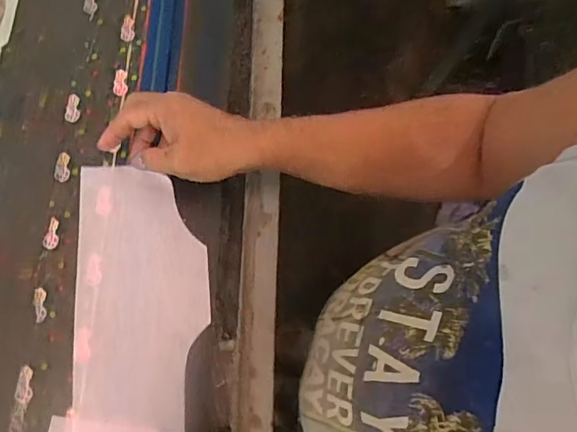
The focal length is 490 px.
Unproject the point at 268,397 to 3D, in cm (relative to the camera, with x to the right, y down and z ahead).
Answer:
(-2.1, 18.6, 49.7)

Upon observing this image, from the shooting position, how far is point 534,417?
0.827ft

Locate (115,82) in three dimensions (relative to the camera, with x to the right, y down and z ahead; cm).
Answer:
(-20.7, -15.9, 56.7)

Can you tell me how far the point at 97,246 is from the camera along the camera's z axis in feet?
1.640

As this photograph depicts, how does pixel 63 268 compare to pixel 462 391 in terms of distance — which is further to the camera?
pixel 63 268

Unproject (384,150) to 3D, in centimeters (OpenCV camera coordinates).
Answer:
(9.1, -6.3, 47.4)

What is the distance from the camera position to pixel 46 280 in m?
0.488

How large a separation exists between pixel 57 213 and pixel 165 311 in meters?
0.162

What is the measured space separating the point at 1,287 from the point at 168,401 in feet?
0.679

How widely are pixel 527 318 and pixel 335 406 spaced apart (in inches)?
7.09

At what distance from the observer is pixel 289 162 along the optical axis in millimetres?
472

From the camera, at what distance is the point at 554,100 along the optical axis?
1.190 ft

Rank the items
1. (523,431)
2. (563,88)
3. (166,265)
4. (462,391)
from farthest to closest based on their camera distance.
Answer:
(166,265)
(563,88)
(462,391)
(523,431)

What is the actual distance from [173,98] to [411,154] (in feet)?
0.765

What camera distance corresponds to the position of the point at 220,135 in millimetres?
450

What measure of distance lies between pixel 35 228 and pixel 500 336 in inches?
17.82

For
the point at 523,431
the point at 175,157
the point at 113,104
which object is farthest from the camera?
the point at 113,104

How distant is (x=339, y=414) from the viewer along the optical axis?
39.0cm

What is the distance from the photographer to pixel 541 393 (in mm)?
254

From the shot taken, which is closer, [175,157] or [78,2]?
[175,157]

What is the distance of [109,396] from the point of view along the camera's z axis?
0.461m

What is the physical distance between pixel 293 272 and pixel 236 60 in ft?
2.497

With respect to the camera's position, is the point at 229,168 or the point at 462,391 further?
the point at 229,168
